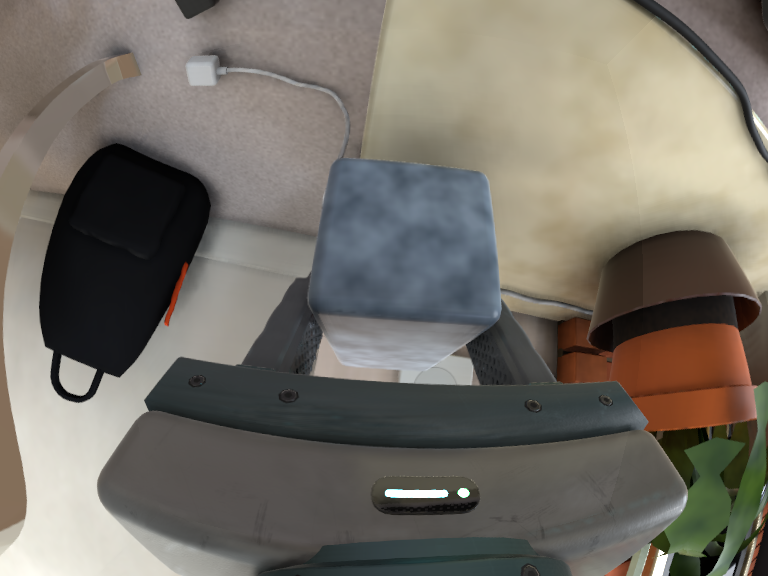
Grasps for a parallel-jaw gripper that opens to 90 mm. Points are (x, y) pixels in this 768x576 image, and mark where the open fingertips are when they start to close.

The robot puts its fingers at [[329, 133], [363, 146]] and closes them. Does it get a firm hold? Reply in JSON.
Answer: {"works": true}

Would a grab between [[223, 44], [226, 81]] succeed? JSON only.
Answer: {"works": true}

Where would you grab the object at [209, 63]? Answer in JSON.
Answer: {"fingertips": [[242, 75], [243, 50]]}

